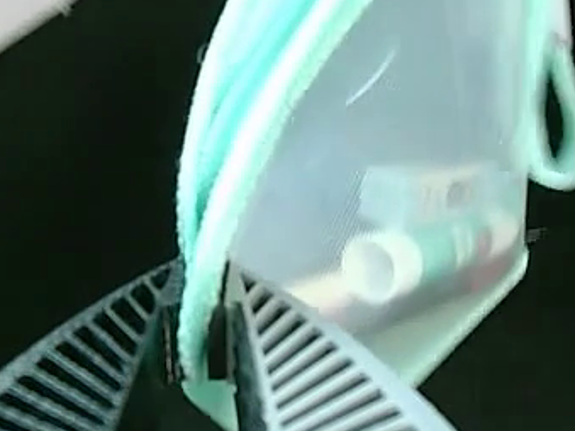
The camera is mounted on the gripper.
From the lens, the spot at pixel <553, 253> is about 32.1 cm away.
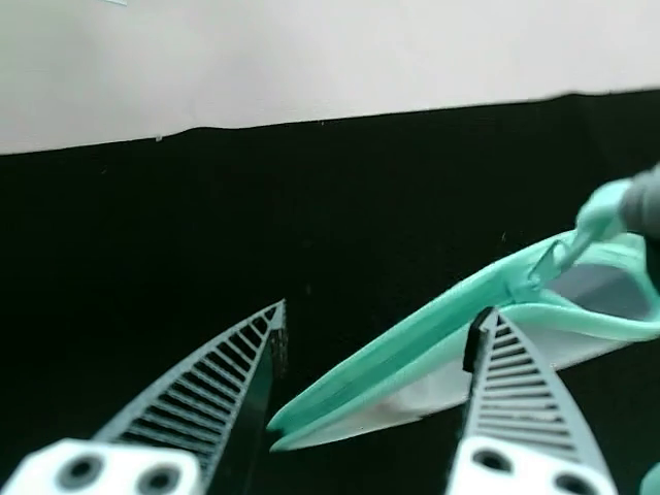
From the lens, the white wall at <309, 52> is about 41.6 cm away.
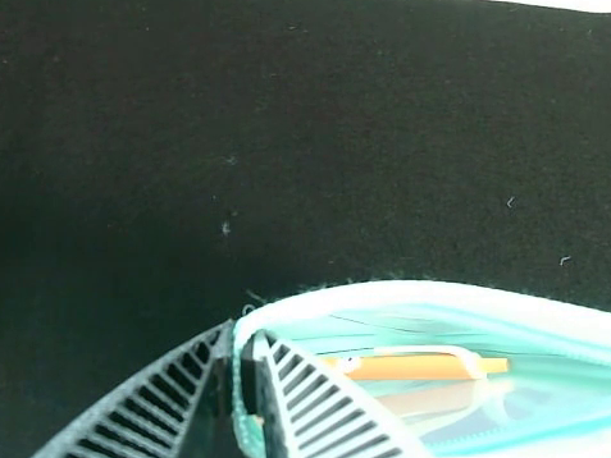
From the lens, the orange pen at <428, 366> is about 18.3 cm away.
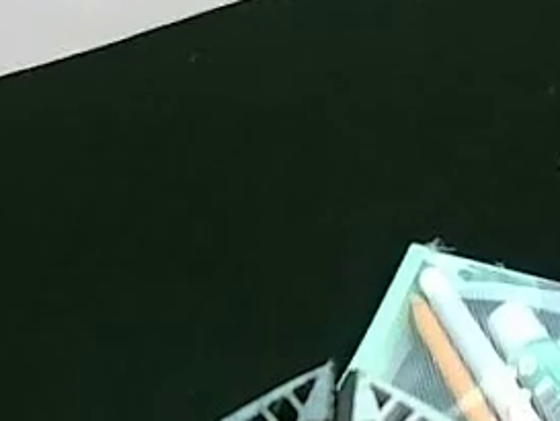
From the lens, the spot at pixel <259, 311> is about 40.0 cm away.
